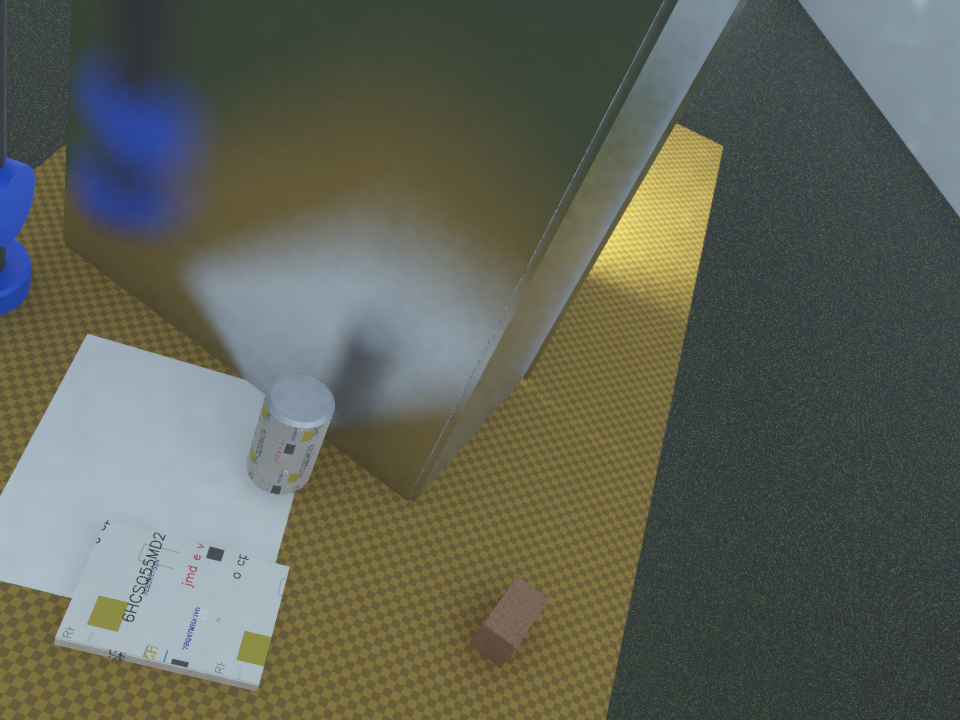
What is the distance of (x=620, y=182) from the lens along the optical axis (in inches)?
35.03

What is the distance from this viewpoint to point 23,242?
1.083 meters

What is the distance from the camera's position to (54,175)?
45.89 inches

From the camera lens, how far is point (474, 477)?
1.081m

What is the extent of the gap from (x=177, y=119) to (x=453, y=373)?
1.145 ft

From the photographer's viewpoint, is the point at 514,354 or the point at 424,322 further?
the point at 514,354

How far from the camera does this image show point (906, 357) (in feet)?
9.500

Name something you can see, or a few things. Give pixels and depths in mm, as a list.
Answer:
- can (289, 433): 903 mm

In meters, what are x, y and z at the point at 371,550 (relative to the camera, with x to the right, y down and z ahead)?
(-0.110, 0.193, 0.976)

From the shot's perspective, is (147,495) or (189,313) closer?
(147,495)

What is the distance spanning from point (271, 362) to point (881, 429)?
6.836 ft

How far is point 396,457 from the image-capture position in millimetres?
1000

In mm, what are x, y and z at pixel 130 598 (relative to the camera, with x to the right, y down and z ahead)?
(-307, 209, 848)

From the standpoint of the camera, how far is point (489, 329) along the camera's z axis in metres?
0.840

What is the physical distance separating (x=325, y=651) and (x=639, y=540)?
0.392 meters

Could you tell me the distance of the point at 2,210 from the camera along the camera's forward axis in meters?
0.911

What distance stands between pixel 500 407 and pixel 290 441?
324 millimetres

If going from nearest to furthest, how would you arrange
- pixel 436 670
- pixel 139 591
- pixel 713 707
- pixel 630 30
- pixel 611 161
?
pixel 630 30, pixel 611 161, pixel 139 591, pixel 436 670, pixel 713 707
